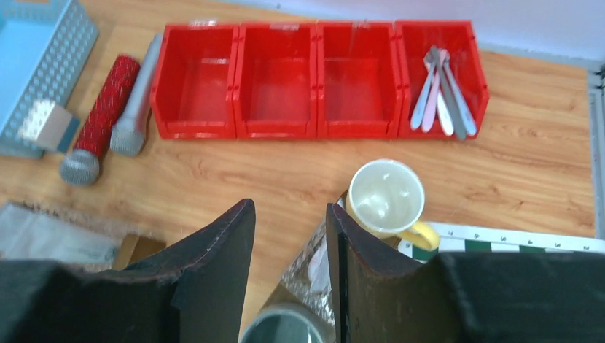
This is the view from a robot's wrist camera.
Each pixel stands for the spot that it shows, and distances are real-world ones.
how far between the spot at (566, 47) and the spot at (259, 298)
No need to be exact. 67 cm
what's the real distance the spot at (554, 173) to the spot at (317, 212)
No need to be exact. 37 cm
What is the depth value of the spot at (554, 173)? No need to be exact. 48 cm
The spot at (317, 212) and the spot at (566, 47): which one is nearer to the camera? The spot at (317, 212)
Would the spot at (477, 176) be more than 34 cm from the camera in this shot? Yep
